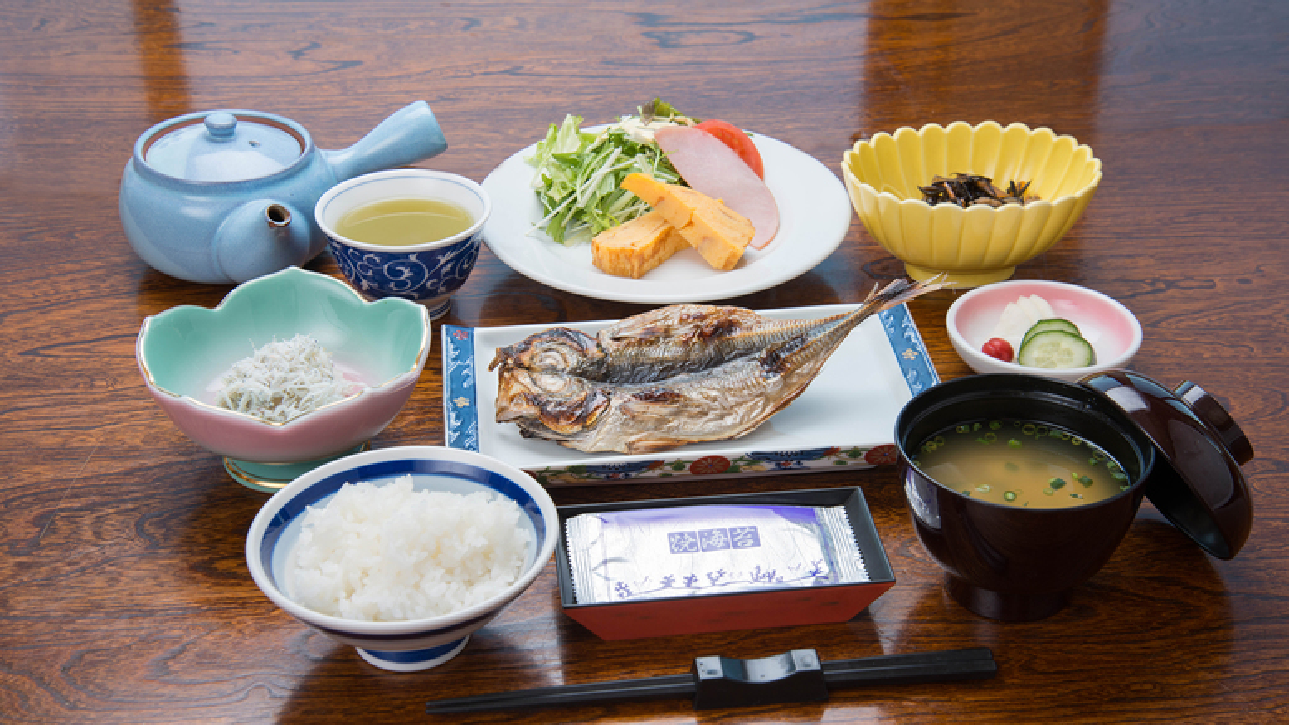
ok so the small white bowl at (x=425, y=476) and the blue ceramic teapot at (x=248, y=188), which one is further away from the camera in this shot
blue ceramic teapot
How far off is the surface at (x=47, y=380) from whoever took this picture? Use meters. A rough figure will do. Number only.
0.62
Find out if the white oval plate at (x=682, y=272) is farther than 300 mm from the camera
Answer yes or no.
yes
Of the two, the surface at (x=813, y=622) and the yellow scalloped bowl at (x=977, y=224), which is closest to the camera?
surface at (x=813, y=622)
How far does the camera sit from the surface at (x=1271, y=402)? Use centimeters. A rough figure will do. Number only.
61
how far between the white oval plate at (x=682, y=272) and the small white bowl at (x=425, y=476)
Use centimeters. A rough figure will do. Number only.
24
